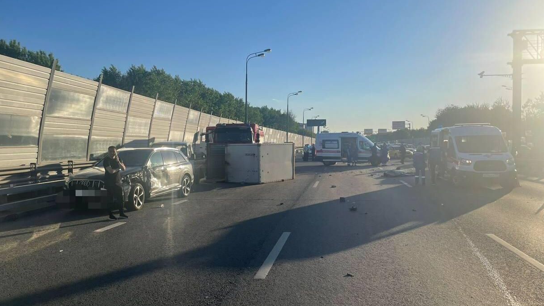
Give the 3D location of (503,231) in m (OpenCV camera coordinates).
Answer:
(4.63, 1.57, 7.75)

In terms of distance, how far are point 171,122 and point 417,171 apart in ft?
50.9

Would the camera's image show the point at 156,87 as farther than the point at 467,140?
Yes

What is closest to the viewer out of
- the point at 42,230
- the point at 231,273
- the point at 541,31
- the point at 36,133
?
the point at 231,273

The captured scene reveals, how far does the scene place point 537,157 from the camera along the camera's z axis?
84.8ft

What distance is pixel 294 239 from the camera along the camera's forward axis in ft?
23.5

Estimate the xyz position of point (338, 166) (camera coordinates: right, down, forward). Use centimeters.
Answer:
(560, 113, 3247)

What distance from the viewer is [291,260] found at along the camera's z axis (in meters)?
5.87

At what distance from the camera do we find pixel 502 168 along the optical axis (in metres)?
14.6

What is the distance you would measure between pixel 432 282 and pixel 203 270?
9.99 ft

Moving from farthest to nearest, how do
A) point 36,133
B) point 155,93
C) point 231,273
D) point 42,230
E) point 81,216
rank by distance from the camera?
point 155,93 → point 36,133 → point 81,216 → point 42,230 → point 231,273

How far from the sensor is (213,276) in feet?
17.0

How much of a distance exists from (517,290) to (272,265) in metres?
3.08

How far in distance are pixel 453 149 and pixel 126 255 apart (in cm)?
1409

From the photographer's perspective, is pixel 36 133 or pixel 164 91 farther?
pixel 164 91

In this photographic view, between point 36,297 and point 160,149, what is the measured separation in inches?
317

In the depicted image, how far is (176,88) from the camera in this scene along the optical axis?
72.6 metres

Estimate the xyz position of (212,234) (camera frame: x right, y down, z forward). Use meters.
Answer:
(-1.18, 1.62, 7.66)

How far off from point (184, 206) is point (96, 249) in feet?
15.5

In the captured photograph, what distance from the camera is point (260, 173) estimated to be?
57.1ft

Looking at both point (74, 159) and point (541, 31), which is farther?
point (541, 31)

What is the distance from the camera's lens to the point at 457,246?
6.68 meters

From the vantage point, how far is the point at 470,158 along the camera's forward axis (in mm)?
14958
